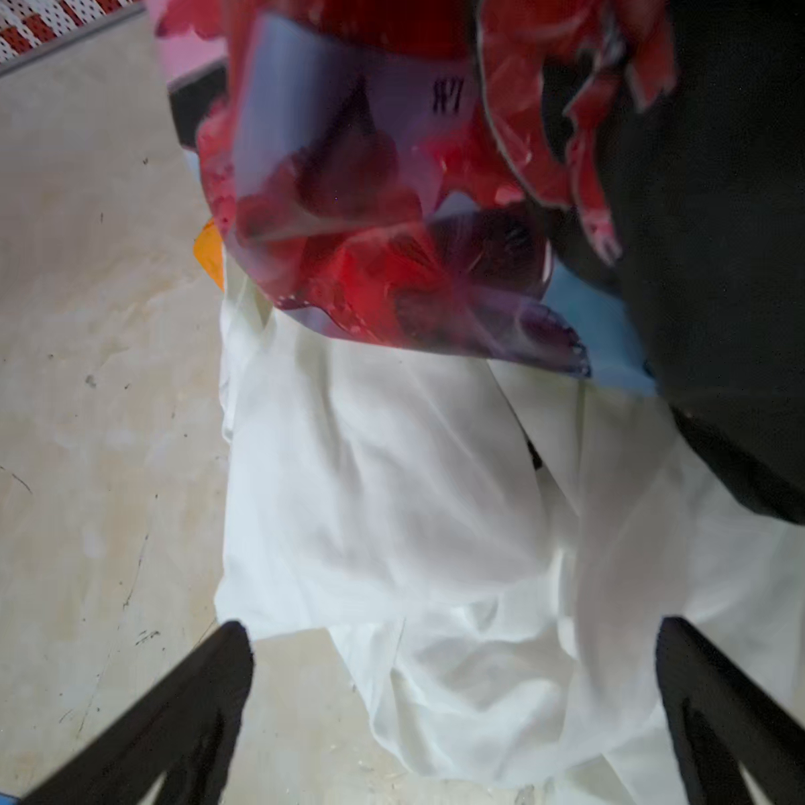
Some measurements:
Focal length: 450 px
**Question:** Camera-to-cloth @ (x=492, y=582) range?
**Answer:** About 15.6 centimeters.

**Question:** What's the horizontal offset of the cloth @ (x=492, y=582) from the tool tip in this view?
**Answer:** Around 1.4 centimeters to the right.

